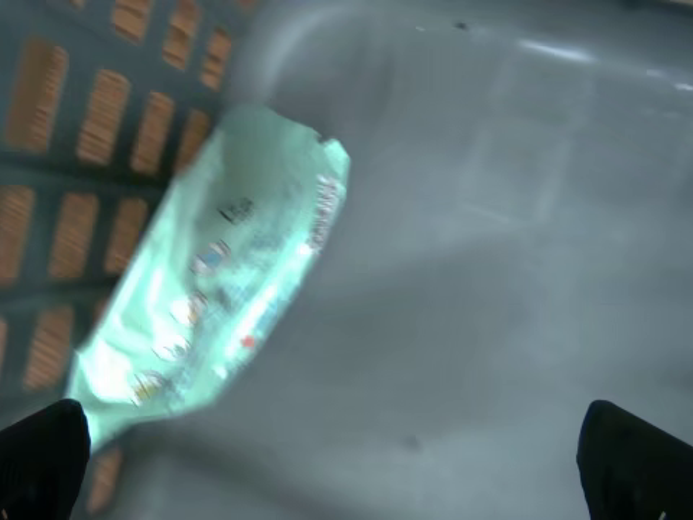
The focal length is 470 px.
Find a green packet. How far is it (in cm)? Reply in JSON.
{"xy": [247, 210], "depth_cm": 16.5}
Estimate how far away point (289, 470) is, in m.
0.214
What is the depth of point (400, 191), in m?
0.194
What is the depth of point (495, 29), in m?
0.178
